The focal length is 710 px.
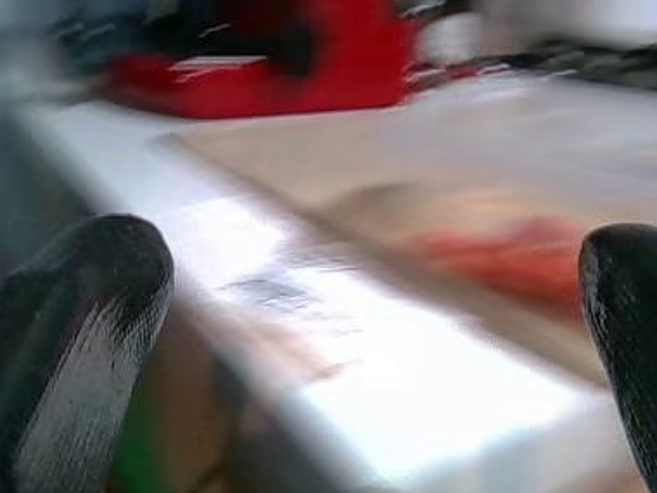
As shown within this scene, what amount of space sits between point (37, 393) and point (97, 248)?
0.080 feet

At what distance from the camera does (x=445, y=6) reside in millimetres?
723

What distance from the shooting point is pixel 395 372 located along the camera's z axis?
20.8 cm

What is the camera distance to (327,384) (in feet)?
0.659

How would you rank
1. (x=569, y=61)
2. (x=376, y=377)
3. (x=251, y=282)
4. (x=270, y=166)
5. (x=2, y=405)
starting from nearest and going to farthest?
1. (x=2, y=405)
2. (x=376, y=377)
3. (x=251, y=282)
4. (x=270, y=166)
5. (x=569, y=61)

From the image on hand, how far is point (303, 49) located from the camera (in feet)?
1.665

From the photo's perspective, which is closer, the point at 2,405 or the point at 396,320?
the point at 2,405

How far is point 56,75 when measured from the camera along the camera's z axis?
1.932ft

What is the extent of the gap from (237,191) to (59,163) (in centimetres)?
13.0

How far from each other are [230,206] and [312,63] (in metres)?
0.218

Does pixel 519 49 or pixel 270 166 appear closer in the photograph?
pixel 270 166

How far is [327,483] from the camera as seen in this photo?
0.176 m

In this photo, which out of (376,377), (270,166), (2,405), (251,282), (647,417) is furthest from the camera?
(270,166)

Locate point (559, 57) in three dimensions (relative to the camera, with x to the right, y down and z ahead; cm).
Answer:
(27.3, -22.2, 81.4)

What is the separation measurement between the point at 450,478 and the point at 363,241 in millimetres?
124

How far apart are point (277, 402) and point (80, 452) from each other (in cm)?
12.5

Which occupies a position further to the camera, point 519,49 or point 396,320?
point 519,49

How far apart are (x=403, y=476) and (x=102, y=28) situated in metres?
0.441

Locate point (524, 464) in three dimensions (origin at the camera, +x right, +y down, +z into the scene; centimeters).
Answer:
(5.4, 5.9, 19.8)

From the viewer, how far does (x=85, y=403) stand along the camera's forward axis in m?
0.074

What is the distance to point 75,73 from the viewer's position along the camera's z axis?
509 mm

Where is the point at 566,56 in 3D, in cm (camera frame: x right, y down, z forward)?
(28.0, -22.4, 81.0)

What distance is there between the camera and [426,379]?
207 millimetres
